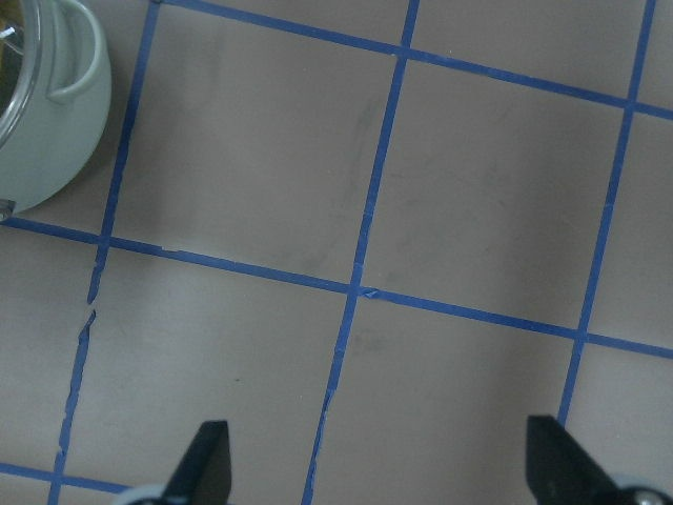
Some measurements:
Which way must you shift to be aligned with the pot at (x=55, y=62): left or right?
left
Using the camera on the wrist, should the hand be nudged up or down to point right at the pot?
up
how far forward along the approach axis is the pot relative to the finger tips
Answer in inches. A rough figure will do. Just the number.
8
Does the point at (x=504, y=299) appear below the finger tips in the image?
no
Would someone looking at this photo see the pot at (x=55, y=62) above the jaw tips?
yes
